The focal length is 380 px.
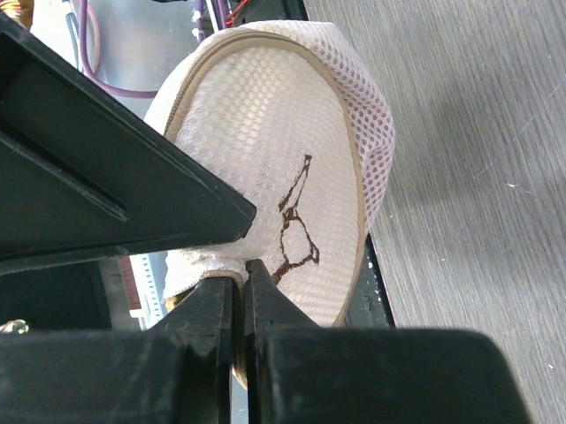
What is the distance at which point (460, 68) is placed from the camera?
27.8 centimetres

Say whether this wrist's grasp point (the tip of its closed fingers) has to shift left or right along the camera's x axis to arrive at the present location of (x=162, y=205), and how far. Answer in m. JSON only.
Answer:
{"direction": "left", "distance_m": 0.018}

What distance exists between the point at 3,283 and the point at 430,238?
0.879 meters

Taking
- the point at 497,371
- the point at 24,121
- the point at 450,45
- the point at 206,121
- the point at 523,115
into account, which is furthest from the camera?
the point at 450,45

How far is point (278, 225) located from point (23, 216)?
7.8cm

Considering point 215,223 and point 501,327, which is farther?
point 501,327

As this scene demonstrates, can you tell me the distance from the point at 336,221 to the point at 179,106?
0.078 m

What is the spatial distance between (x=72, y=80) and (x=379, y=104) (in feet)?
0.406

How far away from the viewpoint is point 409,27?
0.299 meters

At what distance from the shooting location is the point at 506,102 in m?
0.262

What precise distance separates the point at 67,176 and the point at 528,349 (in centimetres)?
30.3

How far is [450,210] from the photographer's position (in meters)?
0.296

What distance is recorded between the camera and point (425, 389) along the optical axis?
0.033 meters

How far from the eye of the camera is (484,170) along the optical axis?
0.277 m

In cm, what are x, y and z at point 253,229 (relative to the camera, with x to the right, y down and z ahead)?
(-1.0, 0.6, 12.5)

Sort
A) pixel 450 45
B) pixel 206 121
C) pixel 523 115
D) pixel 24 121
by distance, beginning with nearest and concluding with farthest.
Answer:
pixel 24 121, pixel 206 121, pixel 523 115, pixel 450 45

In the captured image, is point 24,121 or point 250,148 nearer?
point 24,121

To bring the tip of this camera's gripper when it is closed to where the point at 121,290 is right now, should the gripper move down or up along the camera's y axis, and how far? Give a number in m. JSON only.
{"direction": "down", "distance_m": 0.158}

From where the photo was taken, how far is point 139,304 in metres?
0.748

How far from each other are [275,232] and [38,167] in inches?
2.95

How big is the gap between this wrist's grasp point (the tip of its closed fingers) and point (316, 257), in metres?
0.029

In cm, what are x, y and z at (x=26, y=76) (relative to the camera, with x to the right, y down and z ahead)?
(-6.6, -3.5, 9.3)

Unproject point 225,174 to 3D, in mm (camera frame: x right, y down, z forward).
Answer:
(-18, -12, 121)

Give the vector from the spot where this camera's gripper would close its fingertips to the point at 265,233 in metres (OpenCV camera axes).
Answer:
(0.010, -0.013, -0.019)

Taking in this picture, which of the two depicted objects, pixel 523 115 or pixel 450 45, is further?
pixel 450 45

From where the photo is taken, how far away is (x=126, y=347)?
3.2 cm

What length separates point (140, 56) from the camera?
604 millimetres
